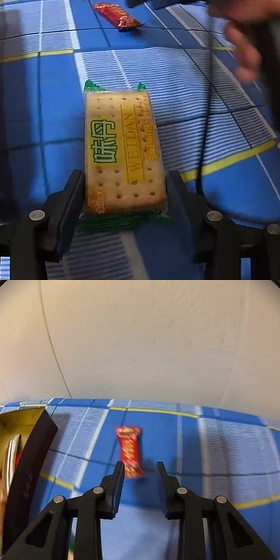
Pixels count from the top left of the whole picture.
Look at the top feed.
the cracker pack seen at (122, 151) span across:
4.5 cm
the red bar seen at (118, 16) distance from viewpoint:
25.0 cm
lens-to-cracker pack seen at (122, 151) distance:
12.3 cm
depth at the blue plaid cloth seen at (48, 85):
17.6 cm
Distance (the blue plaid cloth seen at (48, 85), the cracker pack seen at (122, 151)):
9.8 cm
